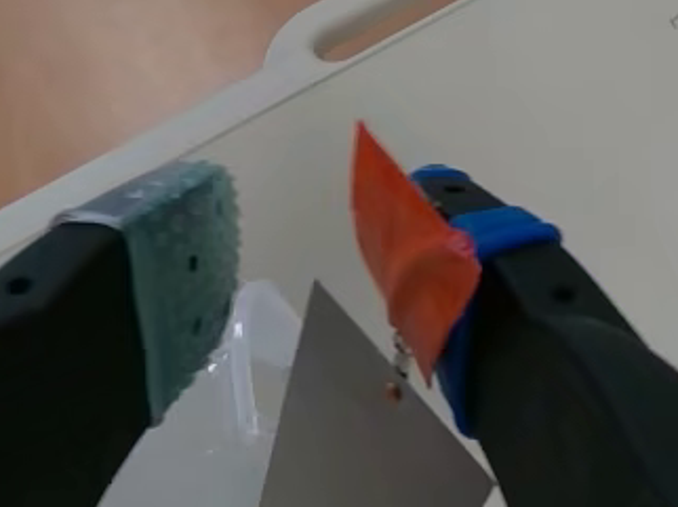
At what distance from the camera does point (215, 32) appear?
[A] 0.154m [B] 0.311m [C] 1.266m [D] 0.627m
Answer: D
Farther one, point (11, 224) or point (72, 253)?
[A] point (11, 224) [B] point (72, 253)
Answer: A
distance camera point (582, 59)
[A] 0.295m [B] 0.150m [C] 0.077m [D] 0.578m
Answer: A
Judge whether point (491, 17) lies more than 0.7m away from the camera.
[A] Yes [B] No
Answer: B
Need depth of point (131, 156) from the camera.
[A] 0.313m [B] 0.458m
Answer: A
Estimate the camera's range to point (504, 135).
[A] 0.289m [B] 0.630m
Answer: A
